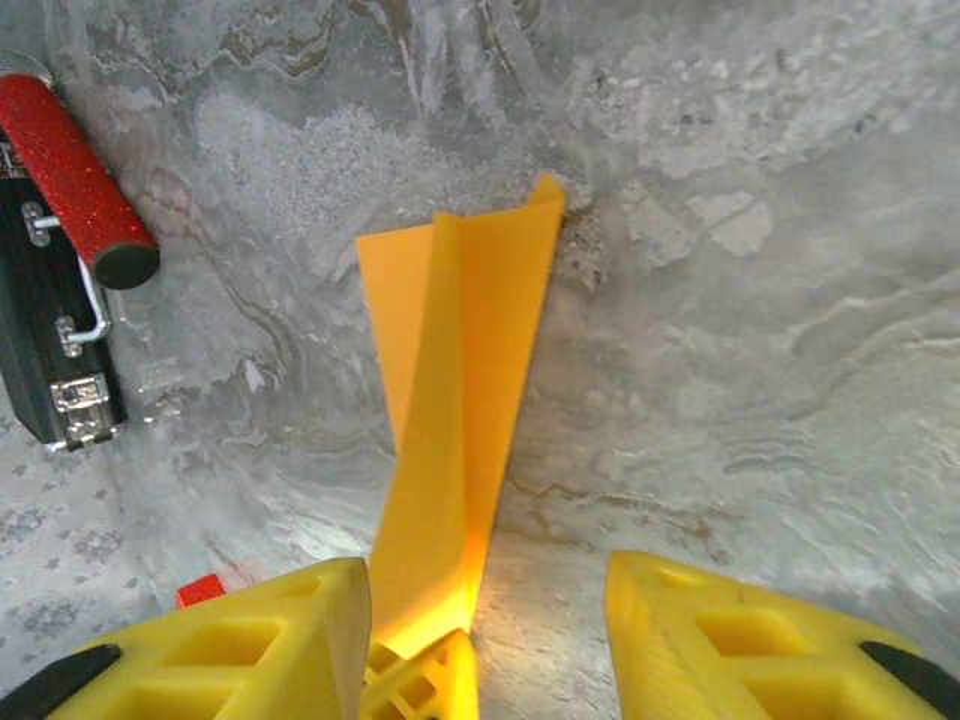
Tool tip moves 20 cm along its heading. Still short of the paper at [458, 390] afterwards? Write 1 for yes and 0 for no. 0
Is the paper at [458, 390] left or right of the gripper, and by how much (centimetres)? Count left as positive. 0.8
